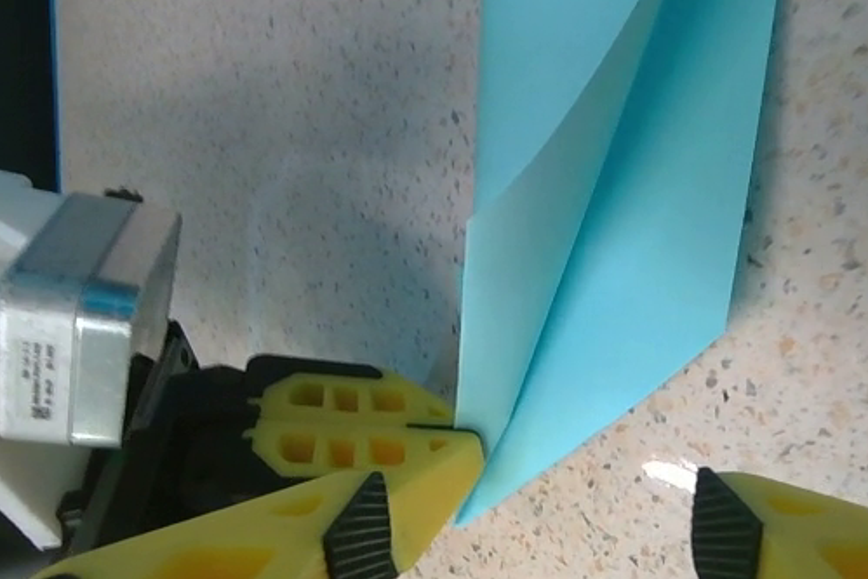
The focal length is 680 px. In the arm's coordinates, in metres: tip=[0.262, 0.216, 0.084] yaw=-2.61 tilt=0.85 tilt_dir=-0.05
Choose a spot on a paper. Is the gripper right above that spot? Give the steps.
Paper: at (630, 9)
Where the gripper would land: (783, 398)
Offset right in the image ~ -0.037 m
Offset up in the image ~ 0.093 m
Image right, in the arm's axes = (cos(yaw), sin(yaw)) = (cos(-2.61), sin(-2.61)) = (-0.862, -0.507)
Image up, in the arm's axes = (-sin(yaw), cos(yaw)) = (0.507, -0.862)
Move = offset right * image right + offset up * image up = -0.037 * (-0.862, -0.507) + 0.093 * (0.507, -0.862) = (0.079, -0.061) m
New position = tip + move = (0.262, 0.216) + (0.079, -0.061) = (0.341, 0.155) m
Distance to move = sqrt(0.079**2 + (-0.061)**2) = 0.100 m
Lined up (within 0.02 m)? 0.100 >= 0.02, so no
